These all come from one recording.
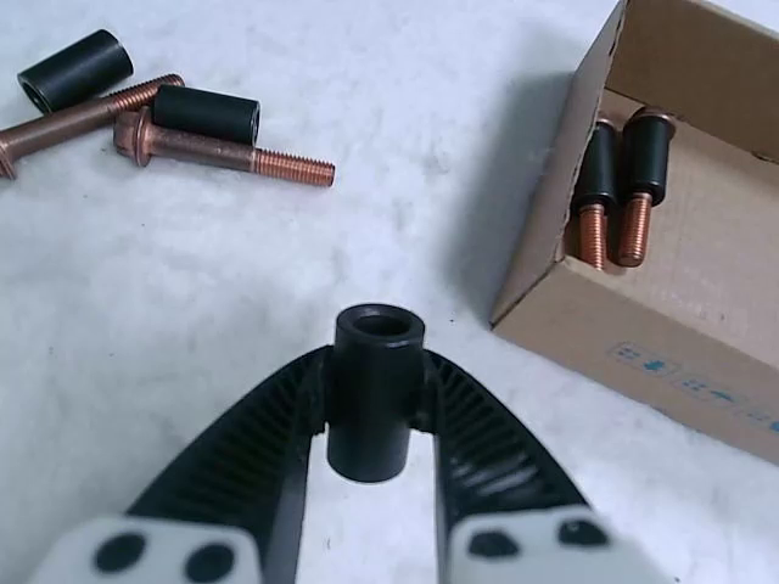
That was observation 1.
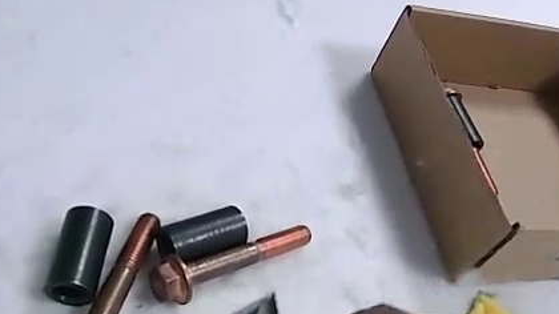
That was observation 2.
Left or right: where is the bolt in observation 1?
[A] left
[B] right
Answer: [A] left
